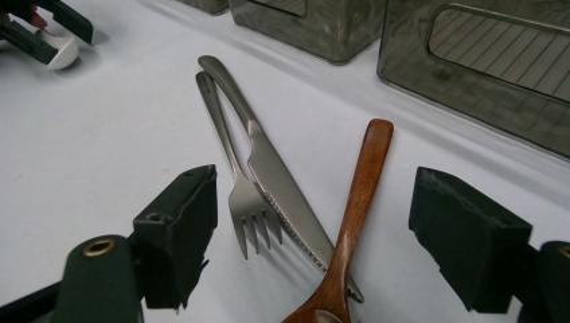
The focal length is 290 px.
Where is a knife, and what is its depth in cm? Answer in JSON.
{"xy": [301, 225], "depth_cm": 15.0}
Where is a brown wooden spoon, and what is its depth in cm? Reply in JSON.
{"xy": [323, 308], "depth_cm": 11.8}
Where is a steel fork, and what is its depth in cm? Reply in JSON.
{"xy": [252, 210], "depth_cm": 16.2}
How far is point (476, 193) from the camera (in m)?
0.079
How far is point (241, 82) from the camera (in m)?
0.242
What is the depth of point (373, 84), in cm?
21.6
